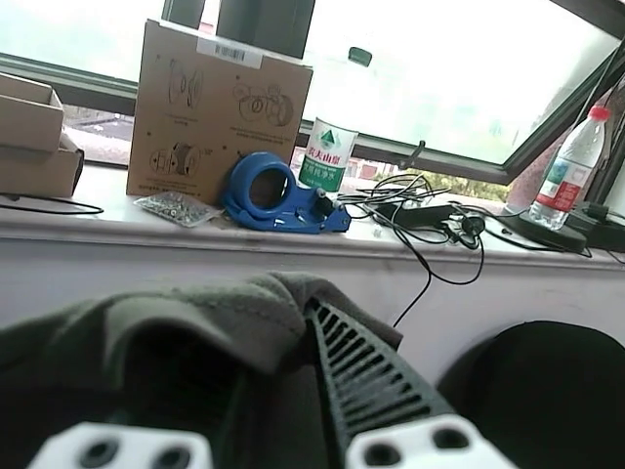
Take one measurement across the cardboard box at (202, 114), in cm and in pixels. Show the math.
Real size ~ 18.1 cm
Opposite edges: (136, 106), (298, 126)
Apparent size = sqrt((298 - 136)**2 + (126 - 106)**2) = 163 px
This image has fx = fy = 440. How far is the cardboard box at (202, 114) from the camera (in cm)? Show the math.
Distance = focal length * real size / apparent size = 440 * 18.1 / 163 = 48.9 cm
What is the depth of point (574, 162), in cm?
80.9
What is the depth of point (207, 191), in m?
0.53
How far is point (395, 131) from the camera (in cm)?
89.5
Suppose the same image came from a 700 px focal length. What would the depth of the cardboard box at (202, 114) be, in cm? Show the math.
Distance = focal length * real size / apparent size = 700 * 18.1 / 163 = 77.7 cm
